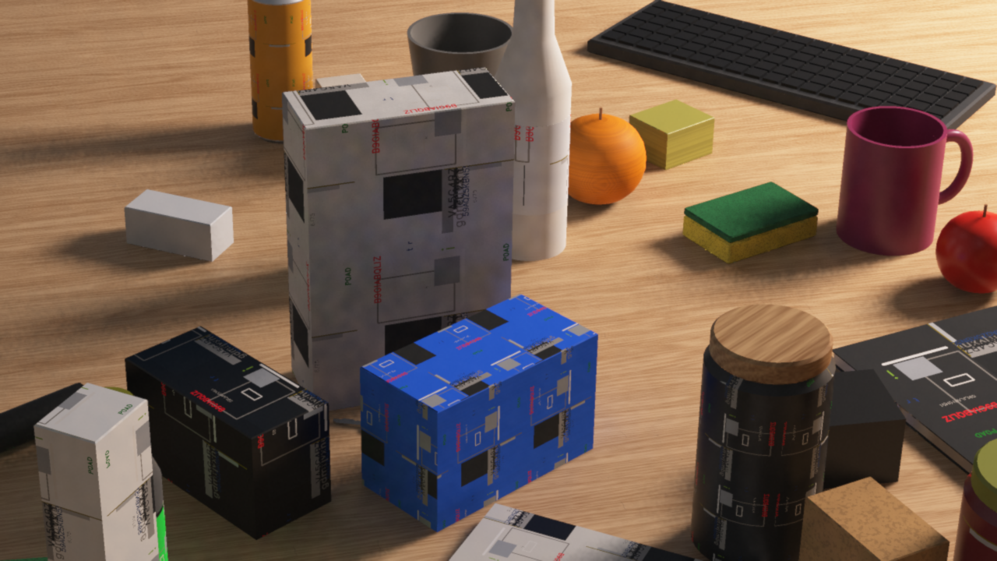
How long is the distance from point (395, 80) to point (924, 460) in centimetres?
43.6

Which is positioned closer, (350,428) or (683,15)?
(350,428)

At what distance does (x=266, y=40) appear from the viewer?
1.805m

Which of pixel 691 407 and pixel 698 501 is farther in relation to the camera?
pixel 691 407

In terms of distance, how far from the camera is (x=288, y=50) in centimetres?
180.9

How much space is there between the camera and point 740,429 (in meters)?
1.271

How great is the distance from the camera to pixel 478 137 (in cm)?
141.8

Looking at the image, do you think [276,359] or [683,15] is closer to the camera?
[276,359]

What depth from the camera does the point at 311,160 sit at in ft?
4.542

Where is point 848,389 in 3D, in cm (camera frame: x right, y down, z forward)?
(23.2, 7.2, 142.4)

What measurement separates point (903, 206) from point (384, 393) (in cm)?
52.0

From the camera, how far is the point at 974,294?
164.0cm

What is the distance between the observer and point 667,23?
2.066m

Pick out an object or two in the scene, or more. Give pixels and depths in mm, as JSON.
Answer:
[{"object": "sponge", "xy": [750, 222], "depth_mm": 1684}, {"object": "block", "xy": [674, 133], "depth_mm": 1808}]

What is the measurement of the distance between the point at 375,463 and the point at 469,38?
0.578 meters

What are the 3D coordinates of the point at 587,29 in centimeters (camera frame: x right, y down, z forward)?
(8.7, -24.4, 209.0)

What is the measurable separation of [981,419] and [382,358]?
417mm

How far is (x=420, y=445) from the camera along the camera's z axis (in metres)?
1.339
